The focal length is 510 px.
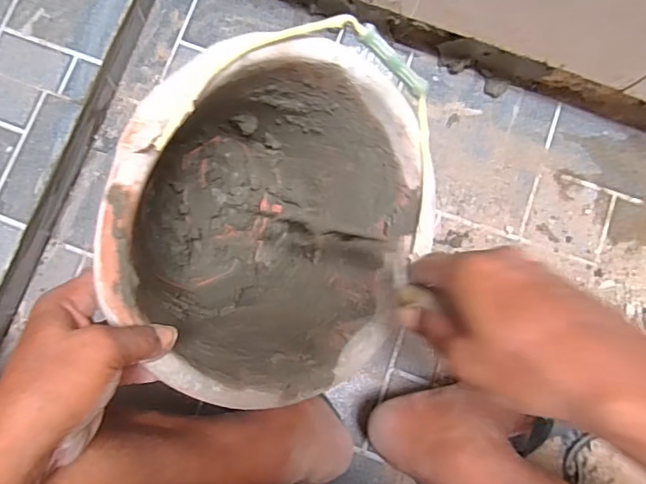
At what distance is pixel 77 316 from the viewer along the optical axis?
0.32 metres

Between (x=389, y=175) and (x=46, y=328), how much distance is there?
0.32m

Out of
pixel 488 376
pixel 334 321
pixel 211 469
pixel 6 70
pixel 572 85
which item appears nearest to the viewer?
pixel 488 376

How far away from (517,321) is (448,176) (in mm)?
419

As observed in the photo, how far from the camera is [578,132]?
27.32 inches

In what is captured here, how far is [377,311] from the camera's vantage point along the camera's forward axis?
460 mm

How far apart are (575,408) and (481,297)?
0.07 meters

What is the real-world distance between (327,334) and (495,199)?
32.8 centimetres

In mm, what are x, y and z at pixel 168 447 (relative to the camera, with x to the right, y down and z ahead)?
(-127, 165, 409)

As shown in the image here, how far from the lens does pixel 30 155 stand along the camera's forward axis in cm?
55.5

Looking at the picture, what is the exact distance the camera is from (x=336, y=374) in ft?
1.42

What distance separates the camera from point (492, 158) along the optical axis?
2.229 ft

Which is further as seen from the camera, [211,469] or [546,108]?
[546,108]

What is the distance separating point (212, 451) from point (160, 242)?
0.22 meters

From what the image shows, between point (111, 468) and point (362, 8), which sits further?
point (362, 8)

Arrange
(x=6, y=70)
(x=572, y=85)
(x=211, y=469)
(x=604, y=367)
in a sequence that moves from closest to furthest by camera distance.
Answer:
(x=604, y=367)
(x=211, y=469)
(x=6, y=70)
(x=572, y=85)

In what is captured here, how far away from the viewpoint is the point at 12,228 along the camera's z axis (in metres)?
0.54

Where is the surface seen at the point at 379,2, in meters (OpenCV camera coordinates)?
(0.063, -0.281, 0.591)

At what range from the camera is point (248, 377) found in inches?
16.54

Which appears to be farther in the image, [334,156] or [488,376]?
[334,156]

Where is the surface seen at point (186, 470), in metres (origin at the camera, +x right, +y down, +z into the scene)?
(-0.113, 0.185, 0.414)

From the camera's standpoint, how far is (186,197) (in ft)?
1.80

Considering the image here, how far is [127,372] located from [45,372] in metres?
0.09
